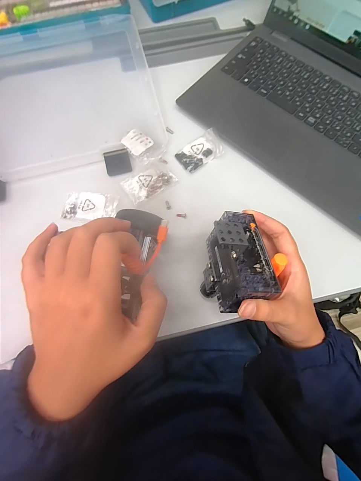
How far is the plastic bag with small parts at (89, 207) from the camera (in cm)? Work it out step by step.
Endpoints: (64, 204), (116, 211)
Real span ≈ 7.5 cm
Apparent span = √((116 − 64)² + (211 − 204)²) = 52 px
Focal length ≈ 230 px
Depth = focal length × real span / apparent span = 230 × 7.5 / 52 = 33.2 cm
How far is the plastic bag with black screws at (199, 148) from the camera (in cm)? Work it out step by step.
Endpoints: (181, 165), (219, 138)
Real span ≈ 7.2 cm
Apparent span = √((219 − 181)² + (165 − 138)²) = 47 px
Depth = focal length × real span / apparent span = 230 × 7.2 / 47 = 35.2 cm
